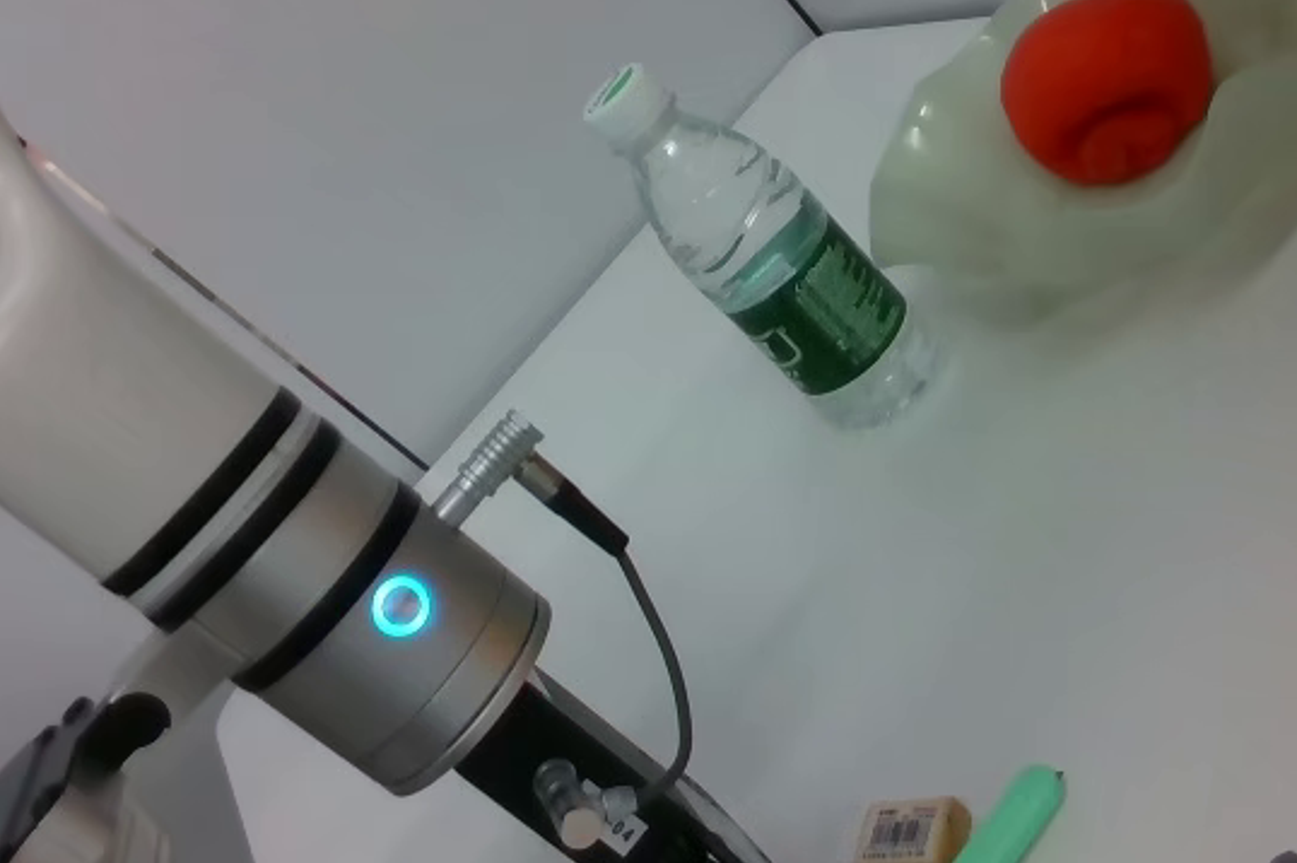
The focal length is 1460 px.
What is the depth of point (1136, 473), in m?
0.492
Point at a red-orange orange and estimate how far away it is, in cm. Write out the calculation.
Position in the image: (1107, 85)
Edge pixels: (1013, 125), (1208, 47)
Size in the image = √((1208 - 1013)² + (125 - 47)²) = 210 px
Actual size ≈ 8.3 cm
Distance from the camera = focal length × actual size / size in the image = 1460 × 8.3 / 210 = 57.7 cm
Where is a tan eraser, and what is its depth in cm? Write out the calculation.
Position in the image: (910, 832)
Edge pixels: (857, 843), (965, 843)
Size in the image = 965 - 857 = 108 px
Actual size ≈ 3.4 cm
Distance from the camera = focal length × actual size / size in the image = 1460 × 3.4 / 108 = 46.0 cm
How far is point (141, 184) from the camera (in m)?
0.864
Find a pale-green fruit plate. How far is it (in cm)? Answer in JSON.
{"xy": [1235, 196], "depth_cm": 54.4}
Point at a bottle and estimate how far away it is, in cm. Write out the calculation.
Position in the image: (784, 263)
Edge pixels: (607, 81), (906, 405)
Size in the image = √((906 - 607)² + (405 - 81)²) = 441 px
Actual size ≈ 18.2 cm
Distance from the camera = focal length × actual size / size in the image = 1460 × 18.2 / 441 = 60.3 cm
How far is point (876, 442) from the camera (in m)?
0.614
